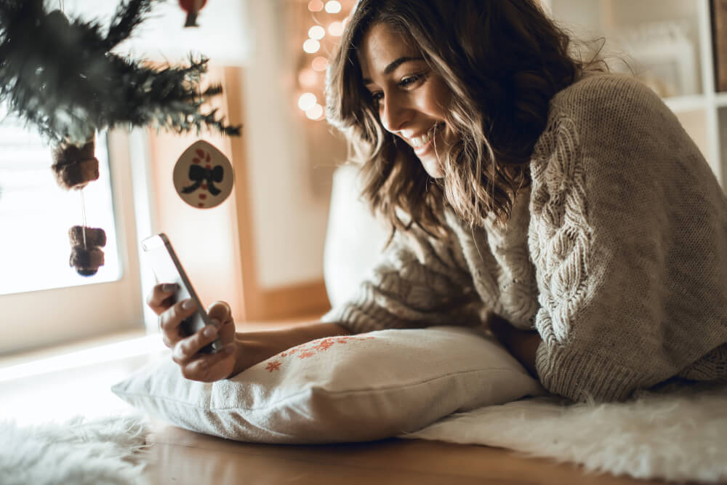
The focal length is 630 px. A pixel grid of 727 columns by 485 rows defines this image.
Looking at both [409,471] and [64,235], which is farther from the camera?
[64,235]

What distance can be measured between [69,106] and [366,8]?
1.68 ft

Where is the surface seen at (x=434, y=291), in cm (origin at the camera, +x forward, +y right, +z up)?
(124, 14, -10)

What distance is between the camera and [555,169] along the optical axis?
2.87 ft

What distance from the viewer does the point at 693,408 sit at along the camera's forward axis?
0.77m

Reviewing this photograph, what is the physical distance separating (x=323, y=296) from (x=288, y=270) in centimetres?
23

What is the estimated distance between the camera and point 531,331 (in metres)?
1.11

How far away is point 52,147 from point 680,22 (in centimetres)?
240

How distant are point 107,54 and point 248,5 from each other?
1.36 m

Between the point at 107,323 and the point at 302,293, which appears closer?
the point at 107,323

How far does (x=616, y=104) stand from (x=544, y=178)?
5.5 inches

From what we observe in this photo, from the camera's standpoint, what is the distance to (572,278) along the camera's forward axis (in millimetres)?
854

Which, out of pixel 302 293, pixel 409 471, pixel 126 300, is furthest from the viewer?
pixel 302 293

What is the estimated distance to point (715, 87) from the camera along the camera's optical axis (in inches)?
90.7

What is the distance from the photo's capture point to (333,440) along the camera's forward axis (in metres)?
0.79

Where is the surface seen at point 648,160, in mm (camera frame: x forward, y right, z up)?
(857, 386, 111)

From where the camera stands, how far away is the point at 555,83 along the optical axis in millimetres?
973

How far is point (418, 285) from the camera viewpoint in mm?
1216

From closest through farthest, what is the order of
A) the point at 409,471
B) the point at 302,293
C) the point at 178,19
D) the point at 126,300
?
the point at 409,471 → the point at 178,19 → the point at 126,300 → the point at 302,293

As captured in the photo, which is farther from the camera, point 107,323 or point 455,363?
point 107,323

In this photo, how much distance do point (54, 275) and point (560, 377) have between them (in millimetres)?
774

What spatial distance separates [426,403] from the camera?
80 cm

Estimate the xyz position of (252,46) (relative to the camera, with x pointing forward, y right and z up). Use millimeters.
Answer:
(2021, -354, 627)
